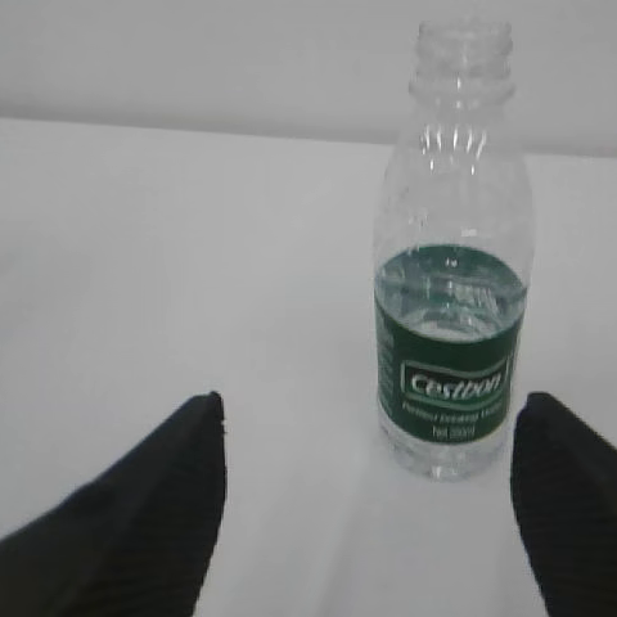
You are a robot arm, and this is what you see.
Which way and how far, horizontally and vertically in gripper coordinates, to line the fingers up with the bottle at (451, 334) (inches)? Move 1.3 inches to the right and 1.3 inches down.
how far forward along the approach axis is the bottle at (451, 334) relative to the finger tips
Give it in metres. Roughly 0.093 metres.
